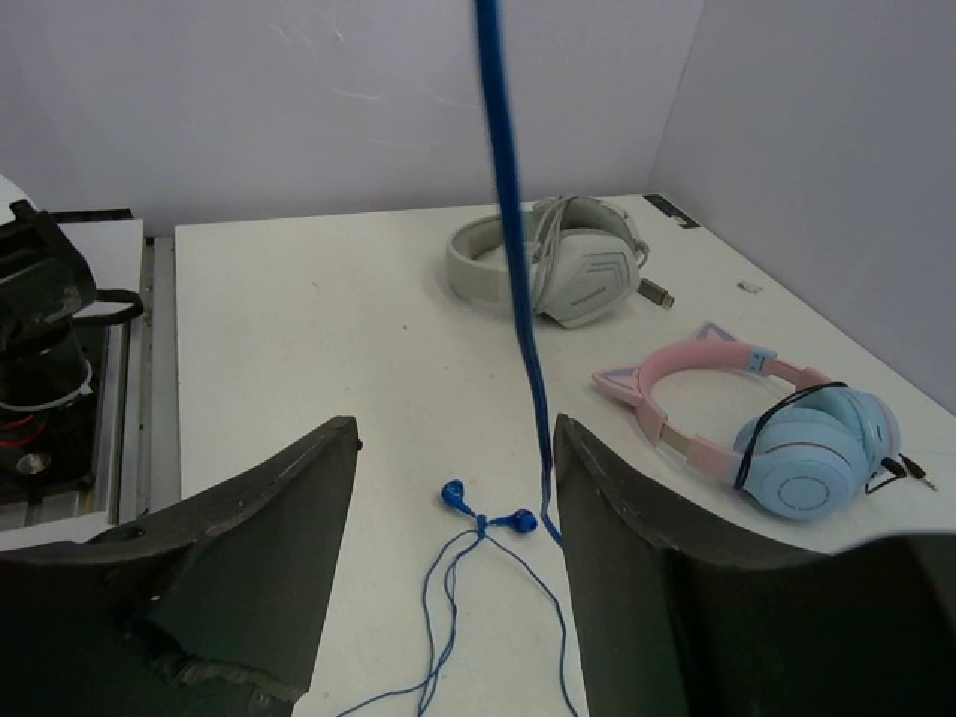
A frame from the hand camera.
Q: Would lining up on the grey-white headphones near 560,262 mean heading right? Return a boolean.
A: True
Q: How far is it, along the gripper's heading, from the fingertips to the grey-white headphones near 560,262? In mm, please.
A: 353 mm.
